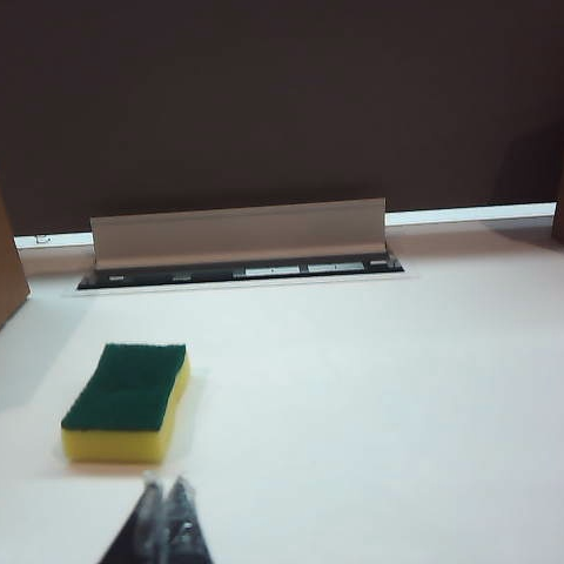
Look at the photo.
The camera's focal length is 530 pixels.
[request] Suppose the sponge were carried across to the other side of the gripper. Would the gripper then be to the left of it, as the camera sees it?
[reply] yes
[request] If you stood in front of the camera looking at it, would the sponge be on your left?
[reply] no
